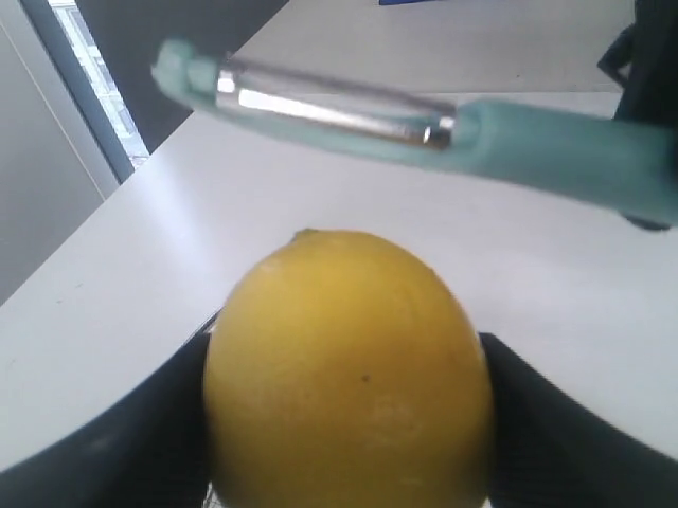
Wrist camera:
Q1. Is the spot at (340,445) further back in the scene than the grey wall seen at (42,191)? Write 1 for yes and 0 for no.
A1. 0

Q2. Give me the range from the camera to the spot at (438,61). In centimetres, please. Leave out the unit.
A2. 82.0

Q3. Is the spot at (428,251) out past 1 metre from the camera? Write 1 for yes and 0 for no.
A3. 0

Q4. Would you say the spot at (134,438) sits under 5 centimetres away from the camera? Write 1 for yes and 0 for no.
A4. 0

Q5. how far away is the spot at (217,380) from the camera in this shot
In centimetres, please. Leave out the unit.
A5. 9.2

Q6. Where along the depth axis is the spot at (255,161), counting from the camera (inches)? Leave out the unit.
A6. 27.7

